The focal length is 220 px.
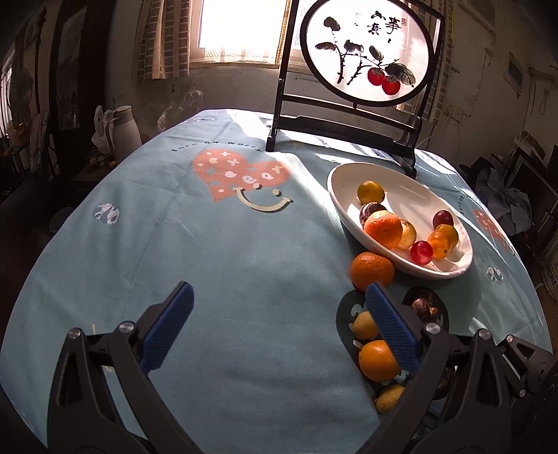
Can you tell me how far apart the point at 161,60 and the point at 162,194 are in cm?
94.1

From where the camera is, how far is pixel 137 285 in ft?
0.540

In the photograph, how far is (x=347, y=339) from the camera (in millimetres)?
162

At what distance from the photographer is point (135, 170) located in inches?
11.02

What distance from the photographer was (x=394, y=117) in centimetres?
94.7

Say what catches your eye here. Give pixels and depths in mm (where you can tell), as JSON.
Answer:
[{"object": "black-framed round screen", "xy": [366, 52], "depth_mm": 327}, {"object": "white oval bowl", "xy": [349, 210]}, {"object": "loose fruit", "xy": [378, 354], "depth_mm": 128}, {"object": "white jug", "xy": [120, 129], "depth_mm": 634}]

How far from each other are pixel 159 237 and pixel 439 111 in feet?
3.954

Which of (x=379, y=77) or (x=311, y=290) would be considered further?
(x=379, y=77)

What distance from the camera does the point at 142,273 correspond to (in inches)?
6.86

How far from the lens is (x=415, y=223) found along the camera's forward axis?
11.60 inches

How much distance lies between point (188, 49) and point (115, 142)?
22.22 inches

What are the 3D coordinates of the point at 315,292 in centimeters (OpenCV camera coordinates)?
(3.4, 6.8, 19.5)

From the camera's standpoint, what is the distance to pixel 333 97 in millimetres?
931

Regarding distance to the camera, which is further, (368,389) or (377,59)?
(377,59)

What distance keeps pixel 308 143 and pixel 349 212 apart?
255 mm

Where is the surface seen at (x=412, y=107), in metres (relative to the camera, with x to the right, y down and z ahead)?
(0.600, -0.513, 0.723)

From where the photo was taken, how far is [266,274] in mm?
202

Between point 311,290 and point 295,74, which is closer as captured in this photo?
point 311,290
